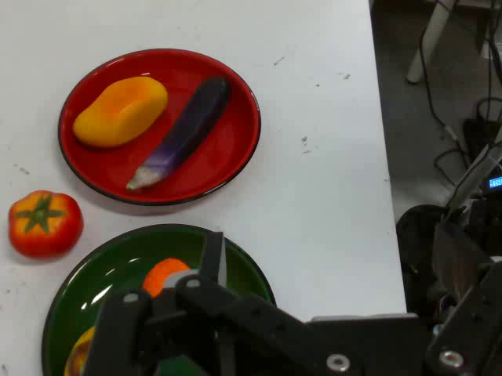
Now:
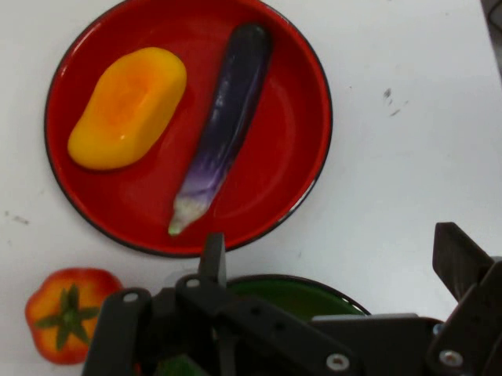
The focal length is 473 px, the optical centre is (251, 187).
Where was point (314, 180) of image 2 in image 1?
[237, 171]
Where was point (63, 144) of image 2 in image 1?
[70, 122]
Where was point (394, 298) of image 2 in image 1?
[280, 265]
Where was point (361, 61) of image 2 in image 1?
[290, 117]
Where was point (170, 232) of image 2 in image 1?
[127, 186]
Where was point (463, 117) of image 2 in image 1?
[352, 161]
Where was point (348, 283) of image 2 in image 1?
[249, 249]
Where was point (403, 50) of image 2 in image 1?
[319, 116]
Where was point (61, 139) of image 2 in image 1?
[70, 119]
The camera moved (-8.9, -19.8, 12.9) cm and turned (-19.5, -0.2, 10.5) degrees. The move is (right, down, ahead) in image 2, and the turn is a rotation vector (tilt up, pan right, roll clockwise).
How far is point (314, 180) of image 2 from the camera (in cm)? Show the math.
Same point in image 1: (237, 171)
Lens distortion: small
Without the rotation = (237, 171) rotated by (19.5, 0.2, -10.5) degrees = (219, 5)
Parallax in y = 5 - 180 = -175 px
Pixels from centre = 5 - 187 = -182 px
Depth = (focal length * move down - pixels from centre * move ahead) / parallax = (473 * (-19.8) - (-182) * 12.9) / (-175) = (-9365.4 - (-2347.8)) / (-175) = -7017.6 / (-175) = 40.1 cm
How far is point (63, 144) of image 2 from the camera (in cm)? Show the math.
Same point in image 1: (70, 122)
Lens distortion: small
Without the rotation = (70, 122) rotated by (19.5, 0.2, -10.5) degrees = (28, -16)
Parallax in y = -16 - 144 = -160 px
Pixels from centre = -16 - 187 = -203 px
Depth = (focal length * move down - pixels from centre * move ahead) / parallax = (473 * (-19.8) - (-203) * 12.9) / (-160) = (-9365.4 - (-2618.7)) / (-160) = -6746.7 / (-160) = 42.2 cm
